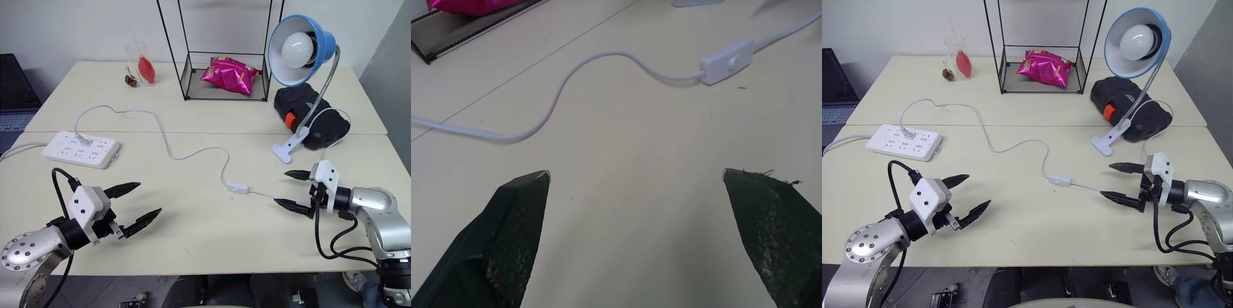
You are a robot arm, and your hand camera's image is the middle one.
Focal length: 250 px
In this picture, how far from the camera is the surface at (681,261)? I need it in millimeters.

Depth: 128 mm.

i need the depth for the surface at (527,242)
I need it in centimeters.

About 7.7 cm from the camera.

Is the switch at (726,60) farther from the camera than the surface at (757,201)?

Yes

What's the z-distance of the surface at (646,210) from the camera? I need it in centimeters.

Close to 16.6 cm.

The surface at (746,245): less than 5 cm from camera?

No

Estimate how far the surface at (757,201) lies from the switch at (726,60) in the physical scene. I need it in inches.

Around 7.5 in, point to point.

